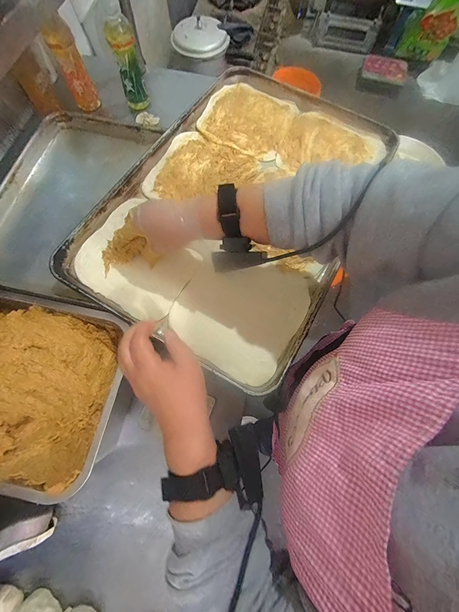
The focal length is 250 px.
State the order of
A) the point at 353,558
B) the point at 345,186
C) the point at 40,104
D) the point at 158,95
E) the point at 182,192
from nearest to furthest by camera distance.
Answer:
the point at 353,558
the point at 345,186
the point at 182,192
the point at 40,104
the point at 158,95

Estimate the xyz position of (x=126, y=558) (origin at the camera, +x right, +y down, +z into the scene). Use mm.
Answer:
(-176, 433, 429)

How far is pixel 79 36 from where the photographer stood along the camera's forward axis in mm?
914

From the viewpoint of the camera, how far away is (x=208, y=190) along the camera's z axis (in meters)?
0.471

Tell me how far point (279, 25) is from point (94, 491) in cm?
289.4

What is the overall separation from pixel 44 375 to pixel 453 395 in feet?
1.672

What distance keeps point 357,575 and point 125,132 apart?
0.725 m

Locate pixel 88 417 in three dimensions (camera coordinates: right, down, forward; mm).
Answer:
(-221, 174, 392)

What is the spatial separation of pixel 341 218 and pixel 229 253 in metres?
0.139

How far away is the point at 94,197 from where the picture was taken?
0.494 m

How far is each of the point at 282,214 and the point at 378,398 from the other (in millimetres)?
203

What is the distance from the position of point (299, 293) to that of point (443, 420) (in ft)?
0.880

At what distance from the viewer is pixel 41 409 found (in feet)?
1.284

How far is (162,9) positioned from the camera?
1.305 m

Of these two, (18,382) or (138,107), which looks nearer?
(18,382)

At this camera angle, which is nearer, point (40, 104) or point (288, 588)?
point (288, 588)

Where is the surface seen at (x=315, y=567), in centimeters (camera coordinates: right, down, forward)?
(6.5, 19.9, 19.1)

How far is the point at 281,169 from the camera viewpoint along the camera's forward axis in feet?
1.610

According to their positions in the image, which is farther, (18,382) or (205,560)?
(18,382)

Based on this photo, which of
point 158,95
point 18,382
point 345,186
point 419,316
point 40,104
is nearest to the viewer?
point 419,316

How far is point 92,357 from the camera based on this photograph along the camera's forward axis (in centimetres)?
43.3

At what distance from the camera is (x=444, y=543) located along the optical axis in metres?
0.136

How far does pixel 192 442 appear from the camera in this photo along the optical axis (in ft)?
0.830
